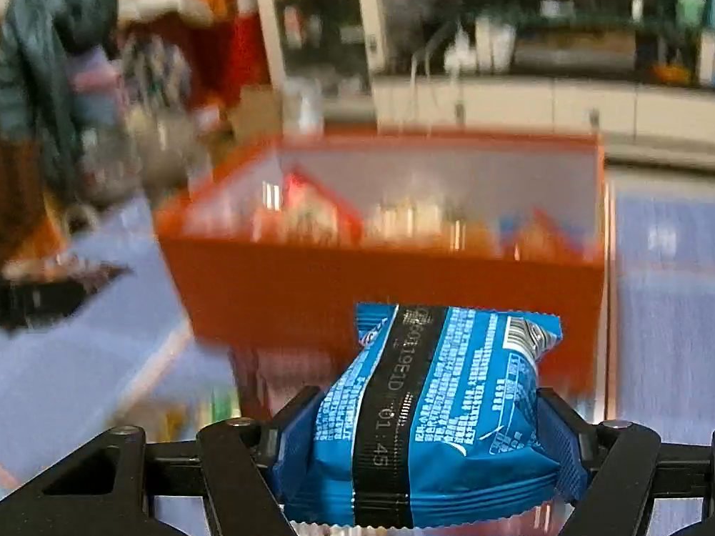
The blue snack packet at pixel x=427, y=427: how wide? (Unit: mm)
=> 51 millimeters
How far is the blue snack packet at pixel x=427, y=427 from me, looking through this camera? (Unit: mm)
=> 115 millimeters
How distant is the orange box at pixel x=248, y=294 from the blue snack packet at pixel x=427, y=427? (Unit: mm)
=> 241 millimeters
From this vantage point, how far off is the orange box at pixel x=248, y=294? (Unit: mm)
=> 324 millimeters
